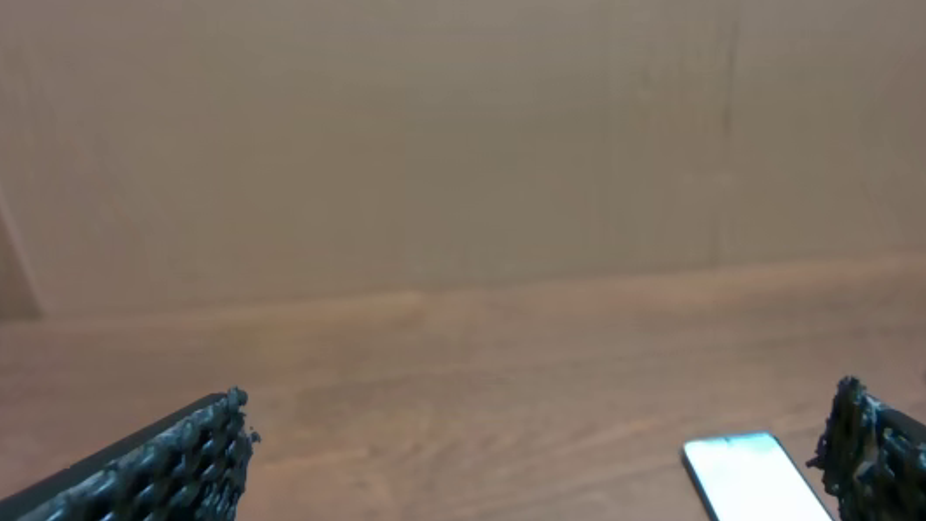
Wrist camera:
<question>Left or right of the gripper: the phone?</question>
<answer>right</answer>
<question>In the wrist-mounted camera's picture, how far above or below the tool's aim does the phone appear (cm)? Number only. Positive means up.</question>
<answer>-26.9</answer>
